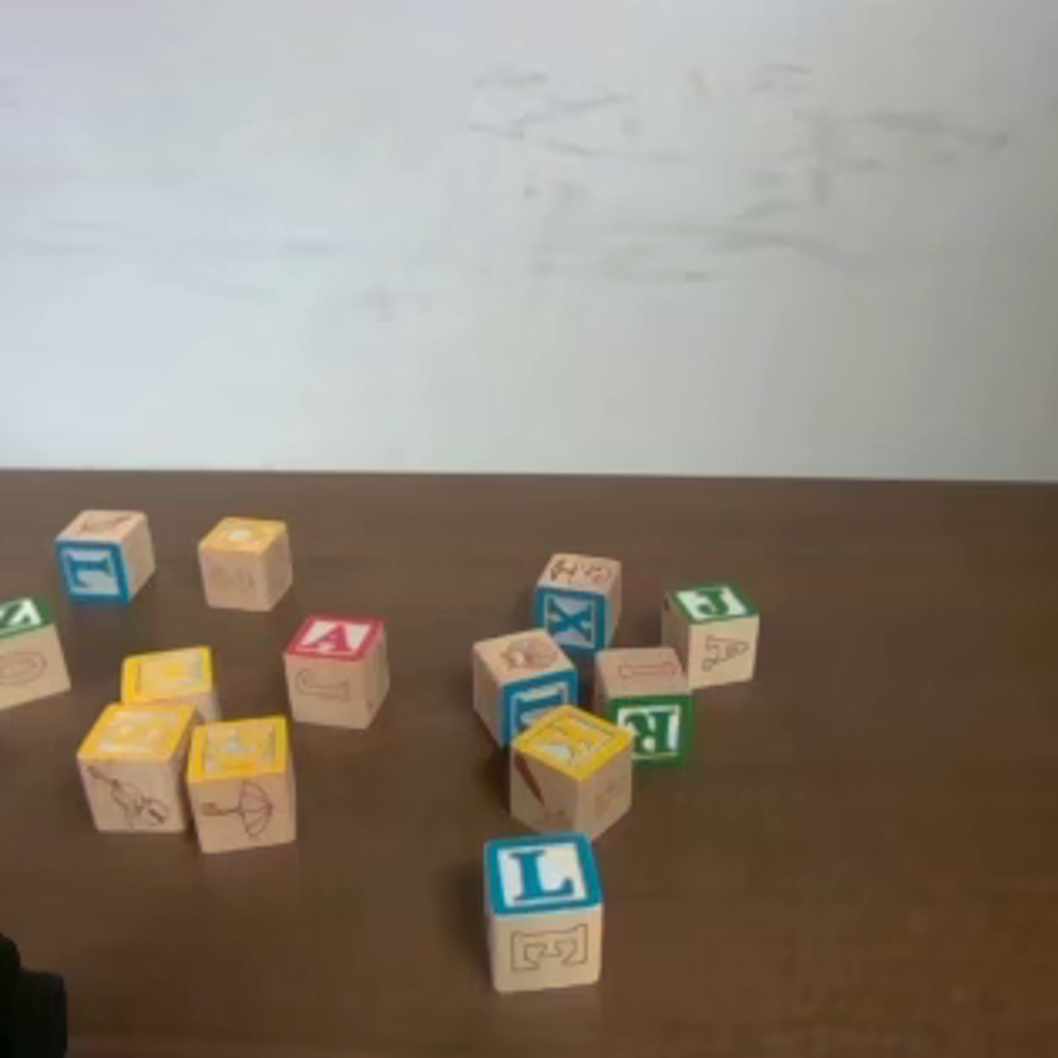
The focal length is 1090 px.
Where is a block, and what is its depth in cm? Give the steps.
Pixel: (545, 874)
Edges: (538, 836), (552, 987)
Apparent size = sqrt((552 - 538)^2 + (987 - 836)^2) = 152 px
True size ≈ 4.2 cm
Depth = focal length * true size / apparent size = 1090 * 4.2 / 152 = 30.1 cm
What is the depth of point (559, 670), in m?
0.40
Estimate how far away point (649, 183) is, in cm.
55.7
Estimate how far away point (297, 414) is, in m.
0.62
